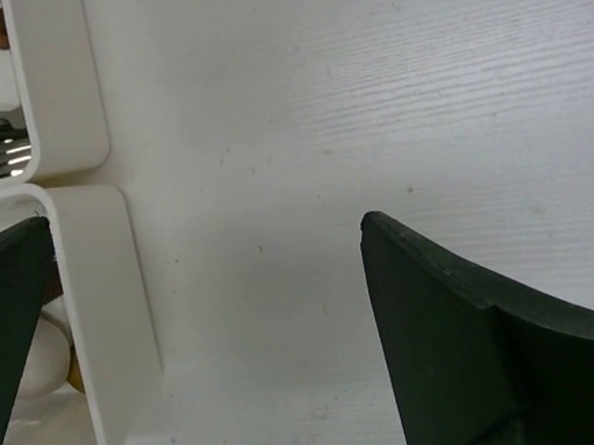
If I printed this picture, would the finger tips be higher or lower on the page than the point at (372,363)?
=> higher
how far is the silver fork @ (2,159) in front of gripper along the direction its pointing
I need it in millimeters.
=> 135
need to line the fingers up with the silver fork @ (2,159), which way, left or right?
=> left
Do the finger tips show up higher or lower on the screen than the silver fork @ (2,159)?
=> lower
